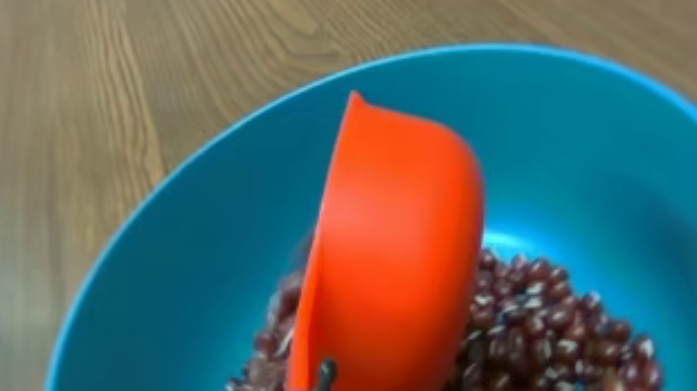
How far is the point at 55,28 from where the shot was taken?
647 millimetres

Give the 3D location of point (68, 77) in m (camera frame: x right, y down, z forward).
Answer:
(-0.216, -0.090, 0.558)

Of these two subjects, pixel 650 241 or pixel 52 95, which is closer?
pixel 650 241

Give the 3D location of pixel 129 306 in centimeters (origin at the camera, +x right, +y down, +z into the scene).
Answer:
(-6.2, 3.2, 20.4)

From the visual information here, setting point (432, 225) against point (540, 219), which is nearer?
point (432, 225)

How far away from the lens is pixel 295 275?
0.772ft

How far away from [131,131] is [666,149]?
36.2cm

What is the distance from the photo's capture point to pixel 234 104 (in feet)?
1.454

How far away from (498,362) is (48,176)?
0.360 metres

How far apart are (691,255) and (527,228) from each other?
0.055m

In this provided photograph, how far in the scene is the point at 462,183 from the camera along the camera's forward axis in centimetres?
13.0

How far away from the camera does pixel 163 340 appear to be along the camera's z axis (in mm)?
211

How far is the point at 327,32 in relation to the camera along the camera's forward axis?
46.7 centimetres

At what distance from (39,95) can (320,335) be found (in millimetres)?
506

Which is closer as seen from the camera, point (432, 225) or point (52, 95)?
point (432, 225)

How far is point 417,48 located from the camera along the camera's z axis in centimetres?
41.8

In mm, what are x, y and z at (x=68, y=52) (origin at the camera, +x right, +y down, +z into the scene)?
(-229, -116, 594)

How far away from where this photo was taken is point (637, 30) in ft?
1.189

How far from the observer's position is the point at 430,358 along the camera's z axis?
12.6 cm

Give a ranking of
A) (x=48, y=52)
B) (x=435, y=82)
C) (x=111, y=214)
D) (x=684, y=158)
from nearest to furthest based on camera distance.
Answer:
(x=684, y=158), (x=435, y=82), (x=111, y=214), (x=48, y=52)

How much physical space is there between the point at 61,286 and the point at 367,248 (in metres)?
0.300

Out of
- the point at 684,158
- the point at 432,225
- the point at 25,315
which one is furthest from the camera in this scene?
the point at 25,315

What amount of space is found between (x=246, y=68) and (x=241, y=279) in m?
0.263
